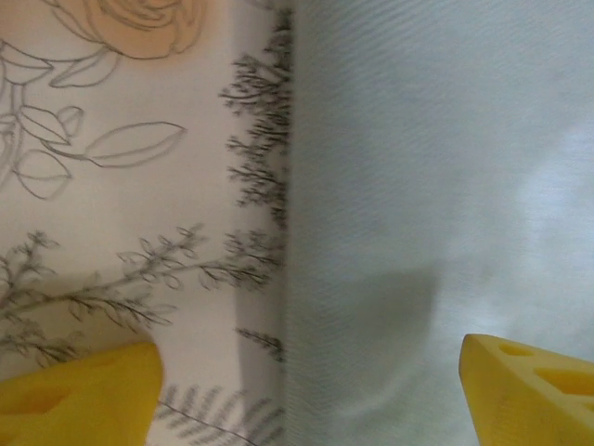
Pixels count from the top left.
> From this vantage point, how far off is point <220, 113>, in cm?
About 8 centimetres.
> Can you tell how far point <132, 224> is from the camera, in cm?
Estimated at 8 centimetres.
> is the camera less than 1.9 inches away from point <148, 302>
Nope.
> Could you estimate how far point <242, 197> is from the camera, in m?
0.09 metres or so.
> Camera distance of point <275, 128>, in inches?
Roughly 4 inches.
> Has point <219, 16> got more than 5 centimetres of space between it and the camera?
Yep.
